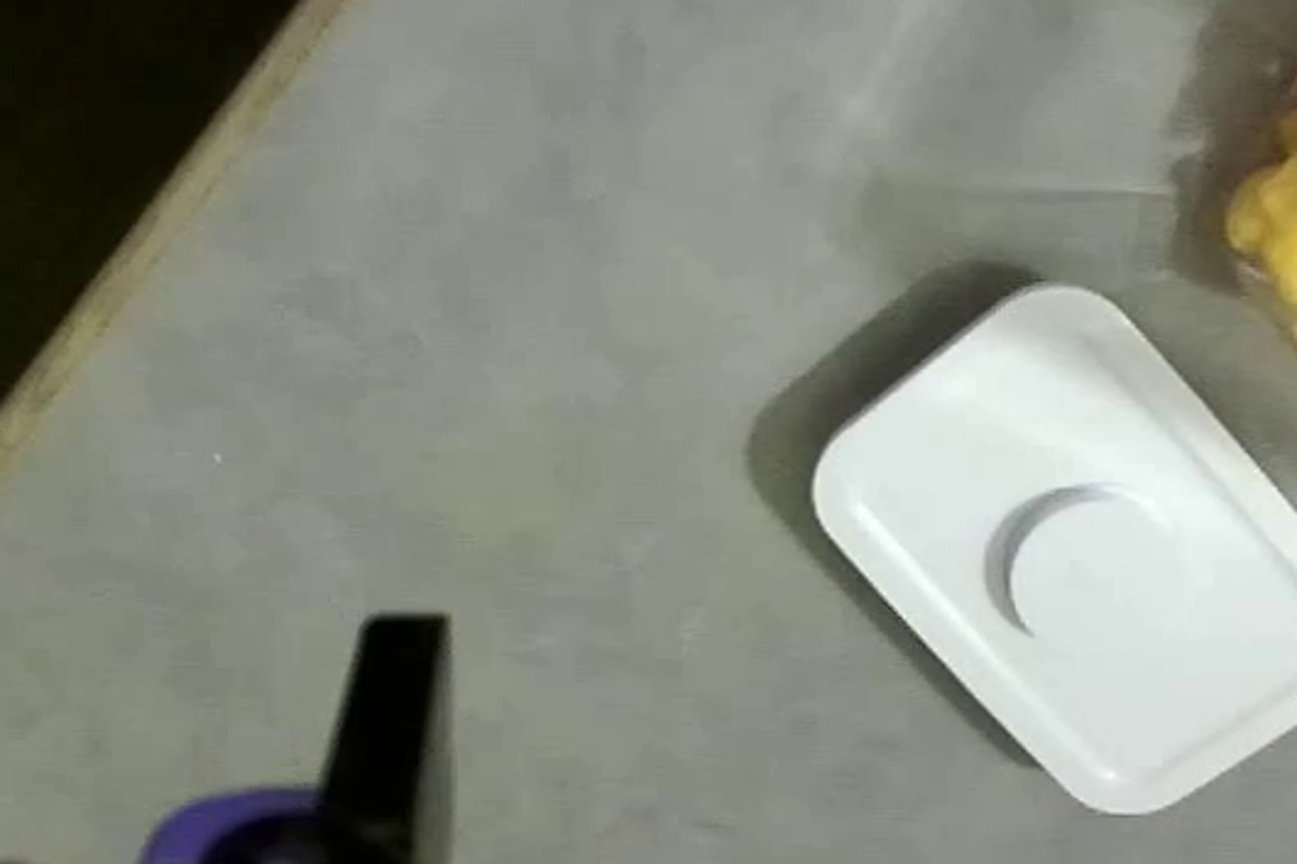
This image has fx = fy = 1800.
- Find the true width of the thing at pixel column 1180, row 693.
- 10.7 centimeters.
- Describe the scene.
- A white, rounded rectangular tray or lid with a circular mark in the middle lies on a mottled grey surface. Part of something yellow shows at the right edge, and a black and purple object pokes in at the bottom left. The surface's pale edge runs across the top left corner, with darkness beyond it.
- distance camera the thing at pixel column 1180, row 693
- 53.7 centimeters.
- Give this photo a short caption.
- White rounded tray on a grey tabletop
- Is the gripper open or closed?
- Can't tell; only part of it may be in view
